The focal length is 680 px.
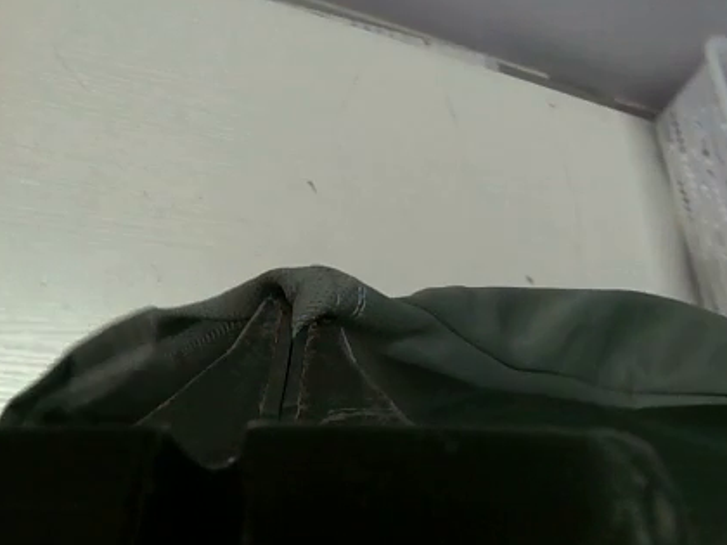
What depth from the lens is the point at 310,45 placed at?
22.00 inches

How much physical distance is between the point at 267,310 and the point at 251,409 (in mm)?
48

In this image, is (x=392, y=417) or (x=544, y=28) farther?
(x=544, y=28)

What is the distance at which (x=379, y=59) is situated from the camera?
592 mm

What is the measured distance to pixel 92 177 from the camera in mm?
427

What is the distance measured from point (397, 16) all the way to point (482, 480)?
2.122 feet

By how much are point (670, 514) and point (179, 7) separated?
54.3 centimetres

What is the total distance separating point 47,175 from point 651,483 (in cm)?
44.1

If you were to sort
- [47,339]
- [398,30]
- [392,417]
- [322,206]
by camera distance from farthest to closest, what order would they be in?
[398,30], [322,206], [47,339], [392,417]

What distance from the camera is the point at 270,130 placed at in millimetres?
508

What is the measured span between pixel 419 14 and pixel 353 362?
586 millimetres

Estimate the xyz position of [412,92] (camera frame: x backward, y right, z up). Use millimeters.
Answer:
(-597, 43, 159)

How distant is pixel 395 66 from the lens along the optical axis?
1.963 feet

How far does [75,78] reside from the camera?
445 millimetres

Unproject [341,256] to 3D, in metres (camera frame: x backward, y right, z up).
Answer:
(-0.499, -0.016, 0.012)

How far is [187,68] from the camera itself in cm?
49.2

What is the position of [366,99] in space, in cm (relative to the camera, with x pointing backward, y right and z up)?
(-56.6, 0.2, 14.6)

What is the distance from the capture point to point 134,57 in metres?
0.472

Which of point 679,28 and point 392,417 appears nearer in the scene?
point 392,417

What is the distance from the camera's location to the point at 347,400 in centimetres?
9.0

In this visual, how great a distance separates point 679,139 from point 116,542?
77.7cm

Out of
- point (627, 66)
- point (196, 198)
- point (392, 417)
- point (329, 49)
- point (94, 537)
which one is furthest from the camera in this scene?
point (627, 66)

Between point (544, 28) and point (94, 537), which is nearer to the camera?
point (94, 537)
